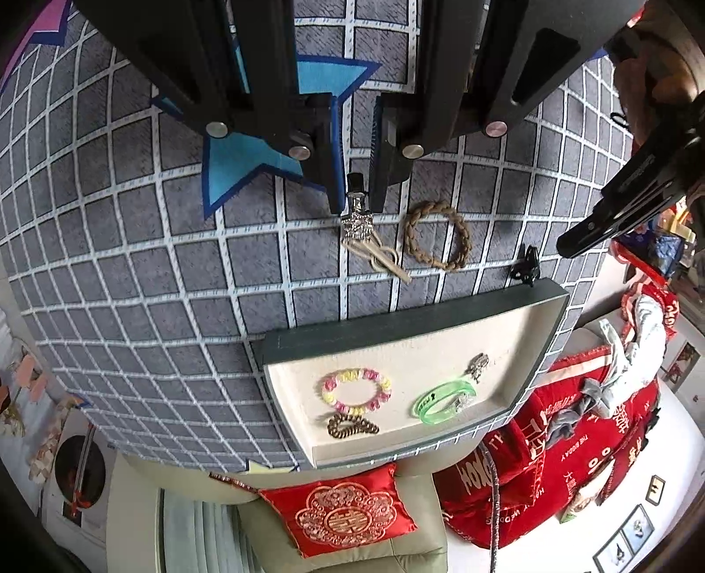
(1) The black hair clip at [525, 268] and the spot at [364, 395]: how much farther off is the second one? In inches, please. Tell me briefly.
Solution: The gap is 1.4in.
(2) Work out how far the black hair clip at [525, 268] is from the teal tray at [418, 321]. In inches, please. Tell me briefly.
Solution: It's about 4.7in.
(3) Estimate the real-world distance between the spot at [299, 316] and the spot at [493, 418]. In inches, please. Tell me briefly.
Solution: My estimate is 12.7in.
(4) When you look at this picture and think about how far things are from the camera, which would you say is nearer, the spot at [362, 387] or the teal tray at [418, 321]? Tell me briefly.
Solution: Should be the teal tray at [418, 321].
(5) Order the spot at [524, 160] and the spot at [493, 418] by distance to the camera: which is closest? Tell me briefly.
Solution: The spot at [524, 160] is closest.
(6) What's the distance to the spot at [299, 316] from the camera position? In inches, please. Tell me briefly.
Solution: Around 7.8in.
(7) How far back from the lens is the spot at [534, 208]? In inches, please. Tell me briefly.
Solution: Roughly 7.9in.
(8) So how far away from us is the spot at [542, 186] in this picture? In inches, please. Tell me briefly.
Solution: The depth is 7.6in.
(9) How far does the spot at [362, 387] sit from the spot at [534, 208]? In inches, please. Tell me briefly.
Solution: Just about 9.2in.
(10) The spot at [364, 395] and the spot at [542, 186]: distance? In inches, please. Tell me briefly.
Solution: Close to 10.3in.
